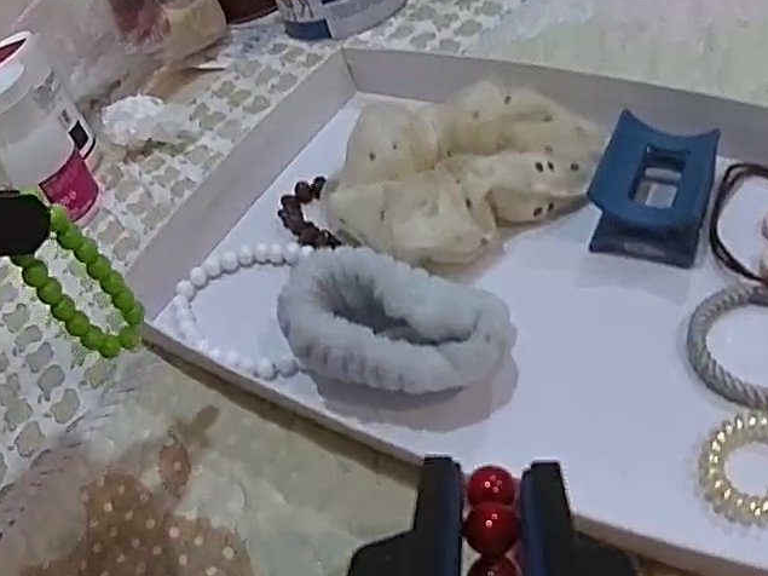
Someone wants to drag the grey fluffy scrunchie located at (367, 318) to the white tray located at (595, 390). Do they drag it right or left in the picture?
right
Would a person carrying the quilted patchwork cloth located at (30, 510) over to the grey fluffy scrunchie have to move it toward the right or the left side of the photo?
right
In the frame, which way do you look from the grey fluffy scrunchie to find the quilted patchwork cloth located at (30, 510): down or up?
down
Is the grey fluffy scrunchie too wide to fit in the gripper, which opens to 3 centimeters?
yes
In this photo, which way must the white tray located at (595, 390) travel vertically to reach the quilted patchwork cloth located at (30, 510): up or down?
down
